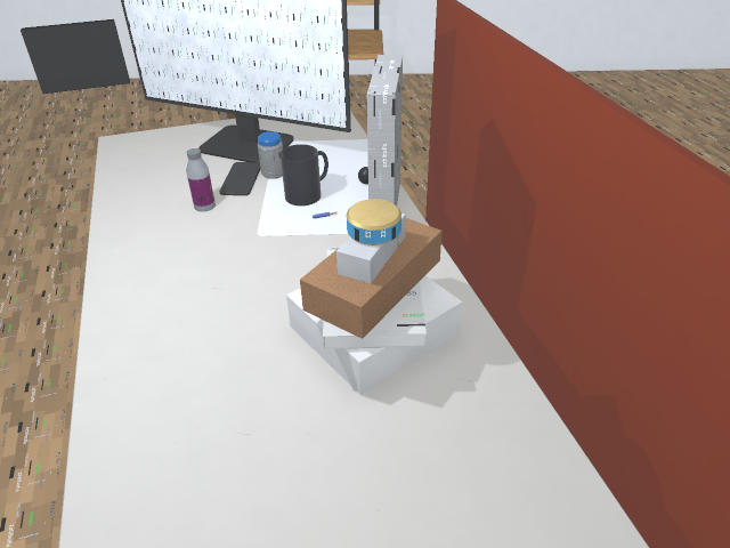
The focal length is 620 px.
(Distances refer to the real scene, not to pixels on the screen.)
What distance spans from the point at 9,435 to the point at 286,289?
1.240m

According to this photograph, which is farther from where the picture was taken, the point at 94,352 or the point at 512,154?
the point at 512,154

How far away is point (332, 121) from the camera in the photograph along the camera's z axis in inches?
60.23

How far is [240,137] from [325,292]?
89.7 centimetres

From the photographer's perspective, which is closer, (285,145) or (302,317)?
(302,317)

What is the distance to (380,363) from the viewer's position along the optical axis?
3.205 feet

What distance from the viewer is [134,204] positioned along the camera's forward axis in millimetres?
1451

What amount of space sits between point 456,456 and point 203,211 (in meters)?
0.837

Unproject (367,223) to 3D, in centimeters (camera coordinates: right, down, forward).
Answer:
(0.4, -7.6, 92.3)

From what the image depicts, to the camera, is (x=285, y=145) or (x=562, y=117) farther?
(x=285, y=145)

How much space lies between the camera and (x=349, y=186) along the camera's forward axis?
1499 millimetres

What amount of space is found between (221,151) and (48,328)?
3.666 ft

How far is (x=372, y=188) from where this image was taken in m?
1.281

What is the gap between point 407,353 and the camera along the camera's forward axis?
101.4 cm

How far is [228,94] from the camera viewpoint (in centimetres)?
159.9

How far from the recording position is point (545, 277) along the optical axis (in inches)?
58.79

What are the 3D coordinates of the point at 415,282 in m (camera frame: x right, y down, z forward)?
(0.085, 0.014, 1.031)
